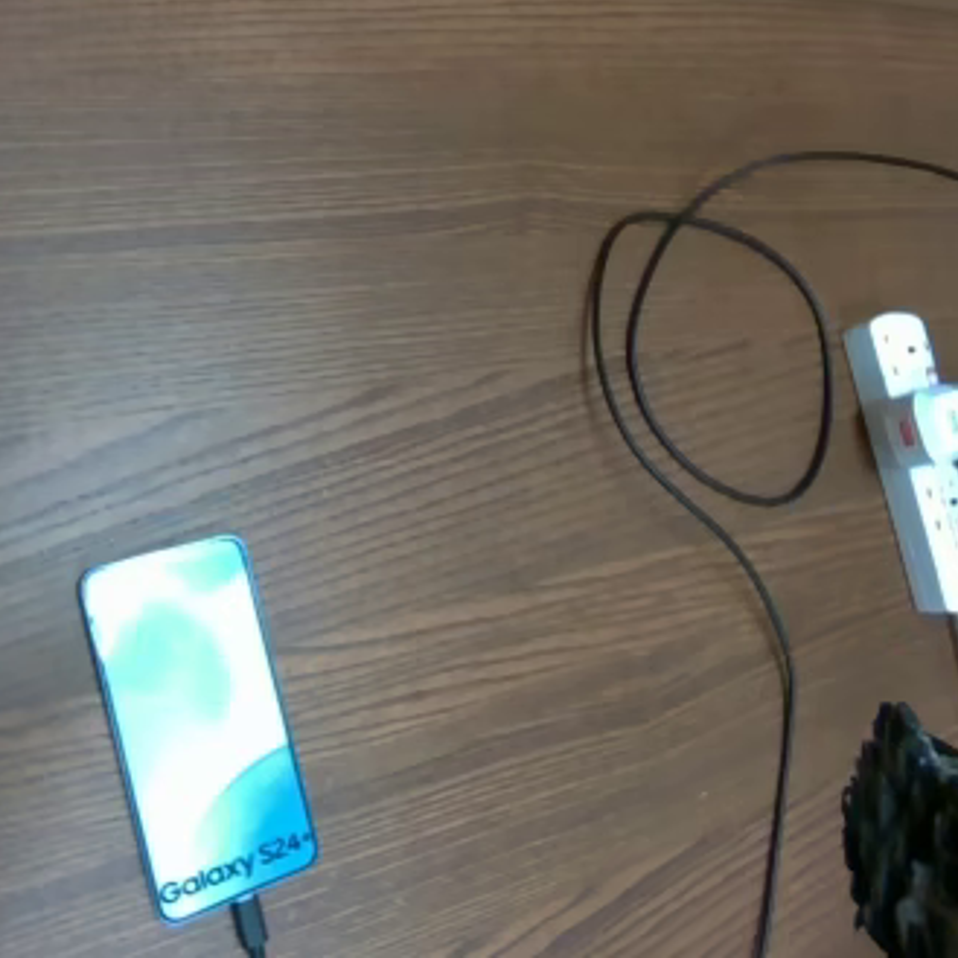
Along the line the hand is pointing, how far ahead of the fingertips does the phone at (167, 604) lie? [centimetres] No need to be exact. 28 centimeters
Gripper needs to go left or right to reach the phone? left
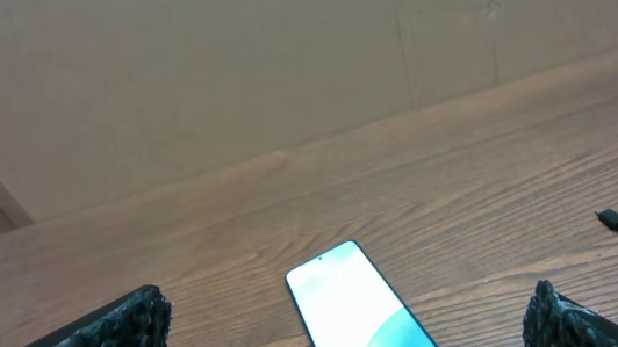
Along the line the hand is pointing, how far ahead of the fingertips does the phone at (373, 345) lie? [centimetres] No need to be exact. 11 centimeters
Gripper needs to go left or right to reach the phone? right
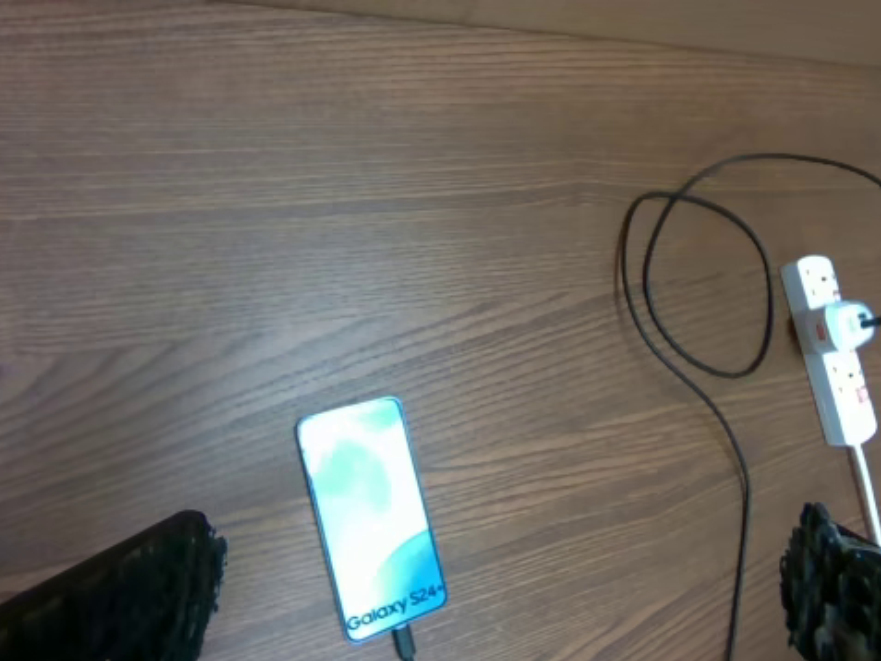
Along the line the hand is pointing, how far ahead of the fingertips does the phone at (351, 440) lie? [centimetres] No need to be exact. 28 centimeters
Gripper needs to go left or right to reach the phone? left
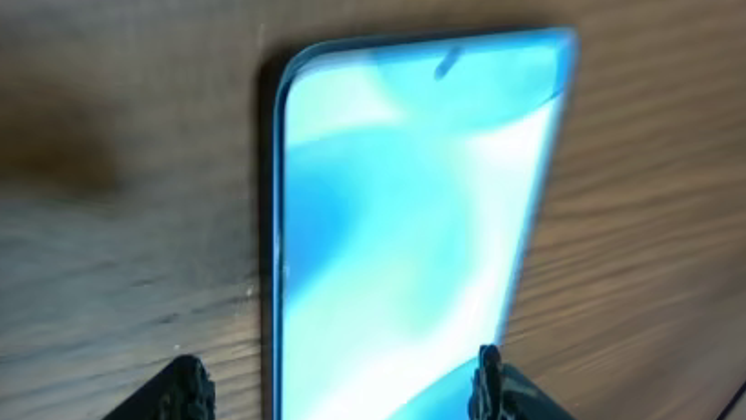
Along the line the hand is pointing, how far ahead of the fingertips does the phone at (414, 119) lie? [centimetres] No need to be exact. 5 centimeters
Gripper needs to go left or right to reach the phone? right
